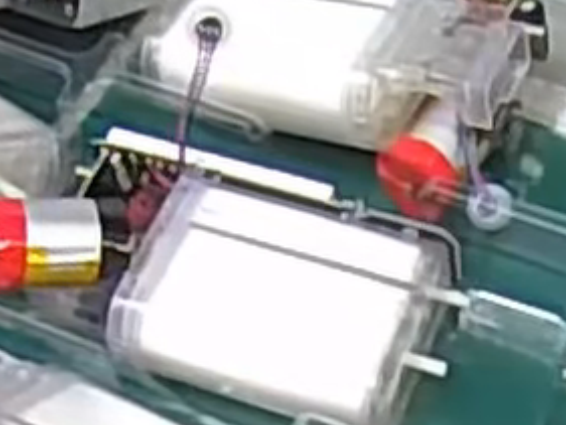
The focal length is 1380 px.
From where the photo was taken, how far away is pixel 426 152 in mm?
279

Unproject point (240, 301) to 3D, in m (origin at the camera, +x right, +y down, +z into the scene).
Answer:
(-0.008, 0.017, 0.261)

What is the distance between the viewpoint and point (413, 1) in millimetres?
287

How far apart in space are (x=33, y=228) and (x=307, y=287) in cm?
5.1

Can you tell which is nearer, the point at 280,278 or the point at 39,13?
the point at 280,278

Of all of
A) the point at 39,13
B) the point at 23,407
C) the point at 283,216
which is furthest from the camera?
the point at 39,13

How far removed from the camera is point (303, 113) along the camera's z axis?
0.915 ft

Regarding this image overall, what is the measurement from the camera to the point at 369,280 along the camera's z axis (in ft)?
0.842

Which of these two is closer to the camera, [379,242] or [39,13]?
[379,242]

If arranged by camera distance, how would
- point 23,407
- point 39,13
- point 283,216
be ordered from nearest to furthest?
point 23,407, point 283,216, point 39,13

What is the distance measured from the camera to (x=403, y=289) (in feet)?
0.835

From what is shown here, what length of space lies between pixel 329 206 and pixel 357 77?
2.7 cm

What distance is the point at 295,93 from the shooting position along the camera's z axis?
28.1cm

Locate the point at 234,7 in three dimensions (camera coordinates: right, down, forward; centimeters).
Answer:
(-1.0, -4.4, 29.9)

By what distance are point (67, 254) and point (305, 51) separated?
6.7cm

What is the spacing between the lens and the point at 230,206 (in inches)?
10.63

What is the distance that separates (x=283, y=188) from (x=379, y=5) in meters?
0.046

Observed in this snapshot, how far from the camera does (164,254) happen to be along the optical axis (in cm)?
26.6

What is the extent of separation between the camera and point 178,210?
0.270 m

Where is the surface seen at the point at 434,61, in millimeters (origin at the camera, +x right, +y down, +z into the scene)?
(31, -31, 278)

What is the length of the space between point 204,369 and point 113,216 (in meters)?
0.033

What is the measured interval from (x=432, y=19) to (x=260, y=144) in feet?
0.144

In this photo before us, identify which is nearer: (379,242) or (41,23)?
(379,242)
